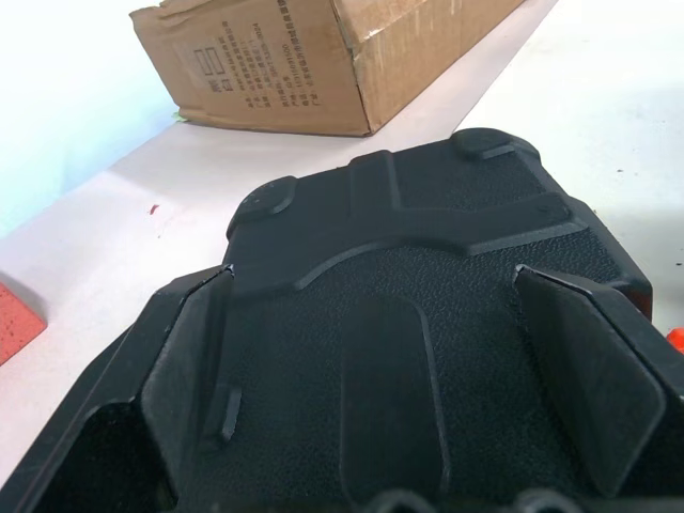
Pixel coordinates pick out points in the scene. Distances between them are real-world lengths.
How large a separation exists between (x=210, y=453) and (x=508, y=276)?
80 mm

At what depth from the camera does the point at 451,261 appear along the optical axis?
11.1cm

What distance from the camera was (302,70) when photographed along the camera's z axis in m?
0.311

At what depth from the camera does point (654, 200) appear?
18.2 centimetres

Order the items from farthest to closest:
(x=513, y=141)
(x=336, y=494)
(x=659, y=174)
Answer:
(x=659, y=174)
(x=513, y=141)
(x=336, y=494)

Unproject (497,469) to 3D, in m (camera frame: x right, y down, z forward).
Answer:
(0.028, 0.038, 0.075)

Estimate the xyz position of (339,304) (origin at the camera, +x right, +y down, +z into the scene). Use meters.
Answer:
(-0.001, 0.012, 0.110)

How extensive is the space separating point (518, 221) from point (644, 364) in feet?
0.193

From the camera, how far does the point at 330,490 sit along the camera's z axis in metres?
0.076

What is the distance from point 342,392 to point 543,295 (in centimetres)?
4.7

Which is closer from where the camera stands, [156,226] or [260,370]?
[260,370]

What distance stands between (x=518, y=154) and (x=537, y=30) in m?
0.298

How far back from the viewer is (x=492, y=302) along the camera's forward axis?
0.099 m

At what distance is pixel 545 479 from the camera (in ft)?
0.239

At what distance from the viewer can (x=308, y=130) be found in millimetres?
348

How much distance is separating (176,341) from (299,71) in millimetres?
290

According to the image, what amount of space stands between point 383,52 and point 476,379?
26.7 cm

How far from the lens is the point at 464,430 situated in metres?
0.080

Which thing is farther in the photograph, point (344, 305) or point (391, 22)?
point (391, 22)

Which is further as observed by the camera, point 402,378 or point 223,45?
point 223,45

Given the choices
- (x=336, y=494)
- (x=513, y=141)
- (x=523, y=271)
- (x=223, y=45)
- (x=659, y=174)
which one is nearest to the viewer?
(x=336, y=494)

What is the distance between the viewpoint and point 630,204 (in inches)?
7.25

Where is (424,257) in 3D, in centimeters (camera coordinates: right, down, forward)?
(2.2, -0.1, 11.5)
